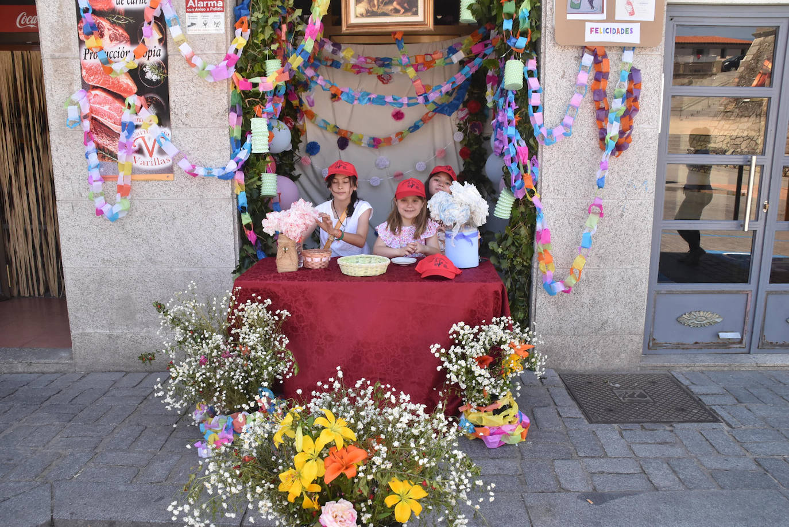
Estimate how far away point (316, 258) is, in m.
3.71
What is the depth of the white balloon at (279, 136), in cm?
454.7
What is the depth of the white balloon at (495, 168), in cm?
467.6
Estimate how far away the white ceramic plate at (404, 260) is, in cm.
385.2
